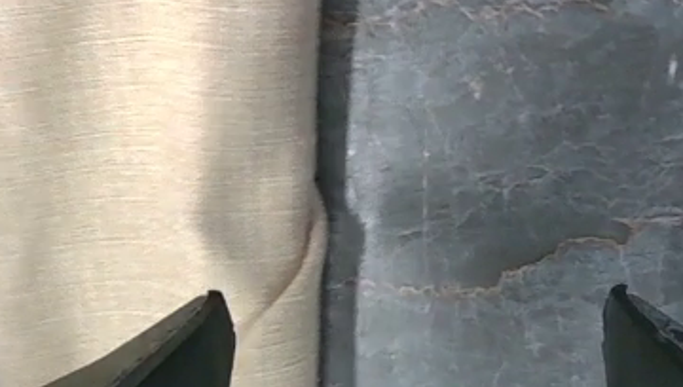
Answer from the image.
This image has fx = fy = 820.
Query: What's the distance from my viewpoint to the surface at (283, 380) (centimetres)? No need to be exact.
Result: about 18 cm
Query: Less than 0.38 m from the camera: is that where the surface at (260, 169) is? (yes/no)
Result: yes
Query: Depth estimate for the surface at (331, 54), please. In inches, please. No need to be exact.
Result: about 7 in
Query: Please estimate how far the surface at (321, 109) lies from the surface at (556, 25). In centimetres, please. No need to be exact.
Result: about 5 cm
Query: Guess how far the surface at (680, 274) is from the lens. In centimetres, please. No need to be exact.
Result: about 16 cm
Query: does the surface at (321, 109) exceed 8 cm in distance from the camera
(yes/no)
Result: yes
